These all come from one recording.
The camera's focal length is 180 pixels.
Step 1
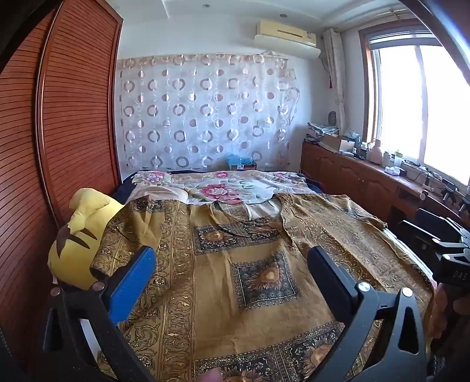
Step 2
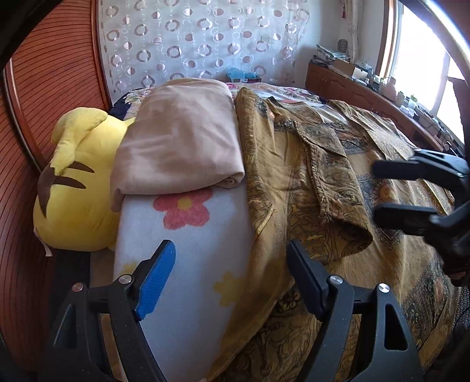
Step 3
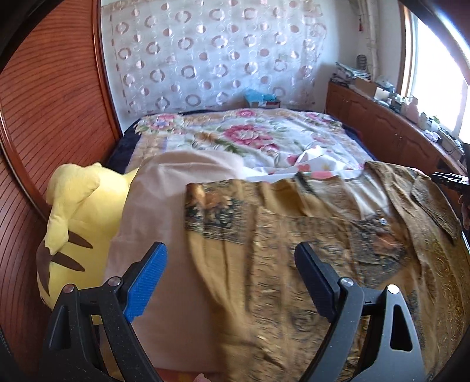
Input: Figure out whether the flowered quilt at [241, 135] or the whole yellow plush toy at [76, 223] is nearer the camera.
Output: The whole yellow plush toy.
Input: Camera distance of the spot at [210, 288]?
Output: Around 12.1 cm.
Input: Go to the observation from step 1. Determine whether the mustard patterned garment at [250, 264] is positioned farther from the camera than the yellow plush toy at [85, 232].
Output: No.
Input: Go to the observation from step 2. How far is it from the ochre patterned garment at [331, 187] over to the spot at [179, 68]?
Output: Around 193.5 cm.
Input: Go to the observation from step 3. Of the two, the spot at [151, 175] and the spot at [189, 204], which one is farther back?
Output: The spot at [151, 175].
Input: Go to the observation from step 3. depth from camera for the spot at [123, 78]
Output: Around 128.1 cm.
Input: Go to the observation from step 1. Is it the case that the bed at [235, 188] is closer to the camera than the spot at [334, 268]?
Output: No.
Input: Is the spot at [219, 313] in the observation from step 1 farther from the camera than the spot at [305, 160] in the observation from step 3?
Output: No.
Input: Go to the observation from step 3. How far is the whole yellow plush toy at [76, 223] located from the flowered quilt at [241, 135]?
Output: Around 82.6 cm.
